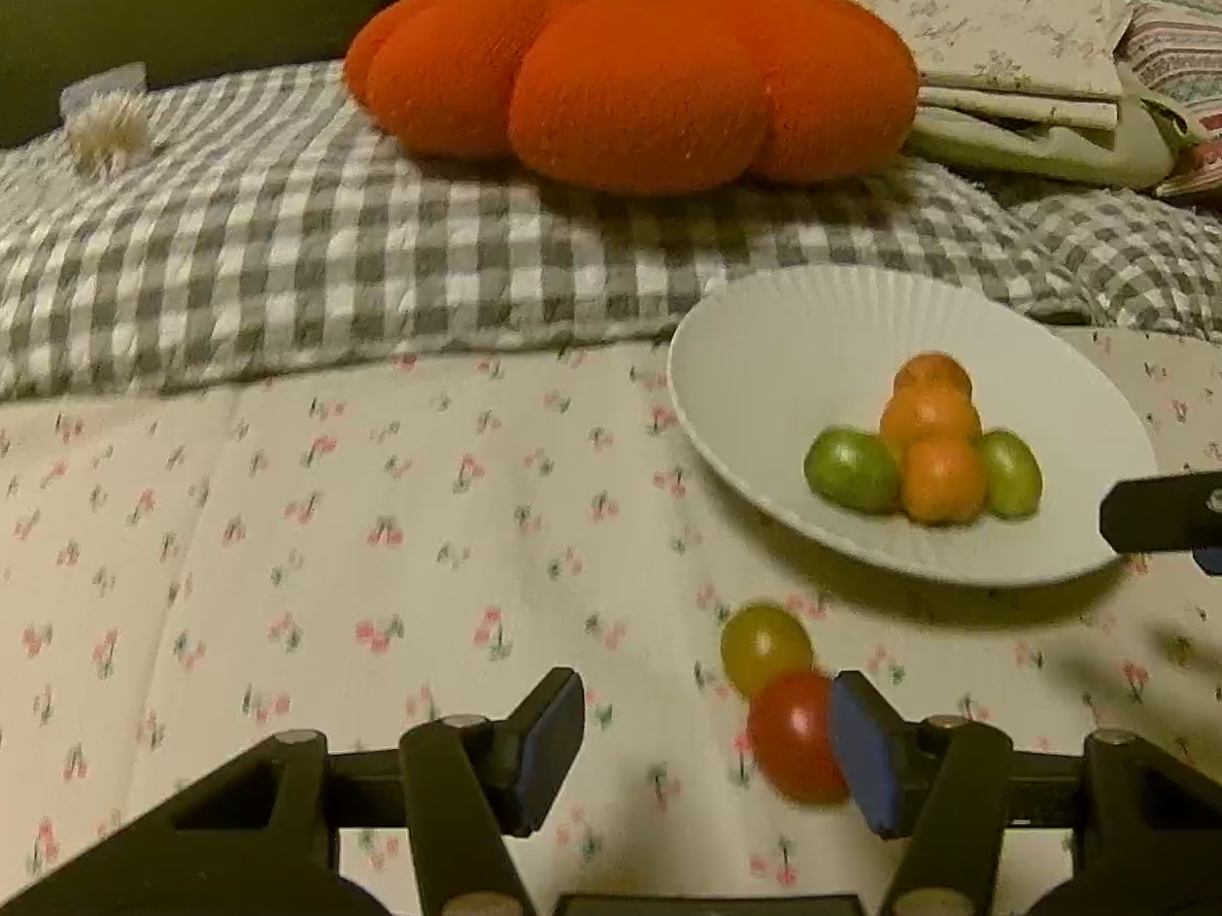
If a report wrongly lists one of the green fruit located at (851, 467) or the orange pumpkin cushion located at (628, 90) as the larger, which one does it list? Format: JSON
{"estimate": "the green fruit"}

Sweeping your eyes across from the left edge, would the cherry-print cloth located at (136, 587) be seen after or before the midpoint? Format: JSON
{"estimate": "before"}

